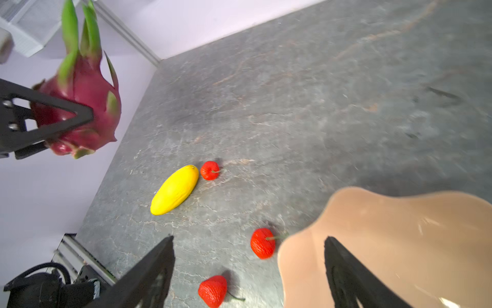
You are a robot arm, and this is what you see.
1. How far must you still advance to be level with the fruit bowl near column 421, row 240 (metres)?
0.05 m
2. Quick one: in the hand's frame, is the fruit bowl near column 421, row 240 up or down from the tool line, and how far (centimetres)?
down 7 cm
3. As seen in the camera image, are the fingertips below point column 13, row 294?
no
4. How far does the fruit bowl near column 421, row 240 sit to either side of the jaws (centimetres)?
right 18 cm
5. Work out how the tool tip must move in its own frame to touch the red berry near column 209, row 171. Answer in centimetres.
left 8 cm; down 11 cm; forward 24 cm
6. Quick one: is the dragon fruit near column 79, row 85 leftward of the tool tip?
yes
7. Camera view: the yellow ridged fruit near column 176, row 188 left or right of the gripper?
left
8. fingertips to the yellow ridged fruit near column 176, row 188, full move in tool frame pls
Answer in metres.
left 0.15 m; down 0.14 m; forward 0.23 m
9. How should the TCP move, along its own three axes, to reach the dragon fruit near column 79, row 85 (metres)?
left 0.21 m; up 0.06 m; forward 0.17 m
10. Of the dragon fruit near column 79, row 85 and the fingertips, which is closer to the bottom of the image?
the fingertips
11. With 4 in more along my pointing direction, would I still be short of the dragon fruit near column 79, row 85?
yes
